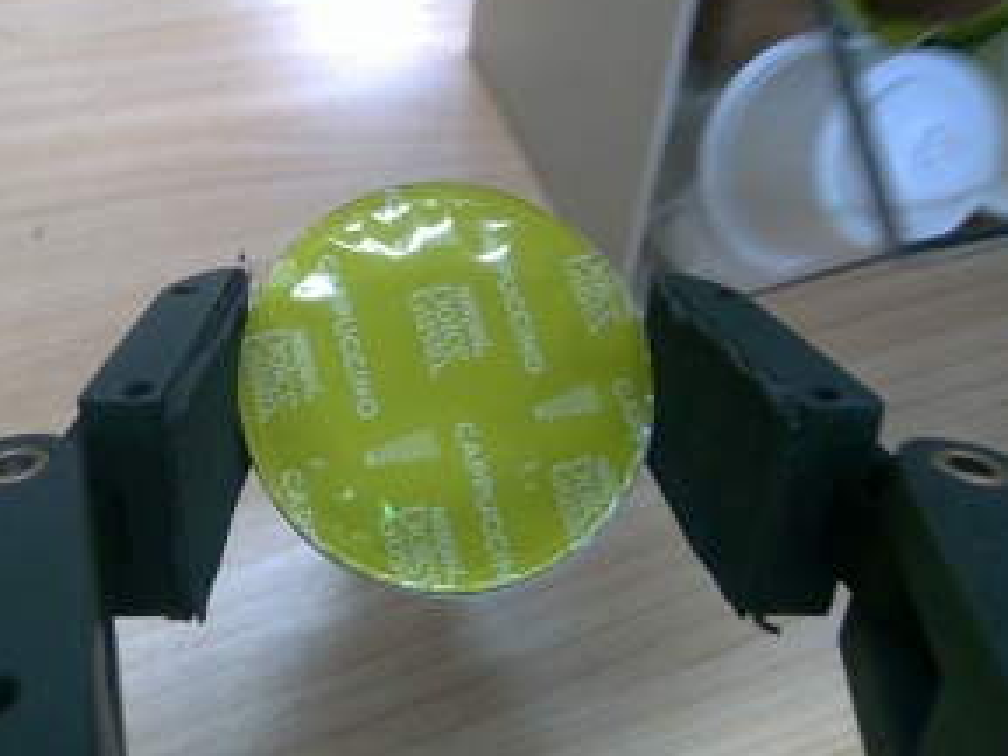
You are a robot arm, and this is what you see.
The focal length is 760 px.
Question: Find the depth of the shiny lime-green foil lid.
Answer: 85mm

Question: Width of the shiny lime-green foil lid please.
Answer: 48mm

